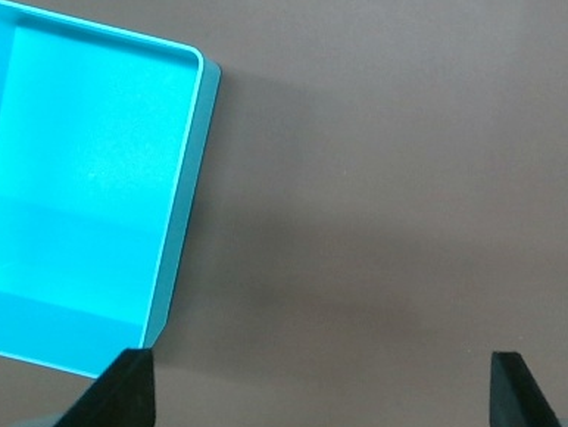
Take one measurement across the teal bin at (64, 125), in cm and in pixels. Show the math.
Real size ~ 33.4 cm
Edges: (8, 355), (82, 21)
Size in the image = sqrt((82 - 8)**2 + (355 - 21)**2) = 342 px
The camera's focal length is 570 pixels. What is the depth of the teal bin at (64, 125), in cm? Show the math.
Depth = focal length * real size / size in the image = 570 * 33.4 / 342 = 55.7 cm
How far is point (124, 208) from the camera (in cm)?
60.8
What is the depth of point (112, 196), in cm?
60.6
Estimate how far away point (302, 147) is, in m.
0.599
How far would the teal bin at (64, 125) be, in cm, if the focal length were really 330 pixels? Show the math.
Depth = focal length * real size / size in the image = 330 * 33.4 / 342 = 32.2 cm
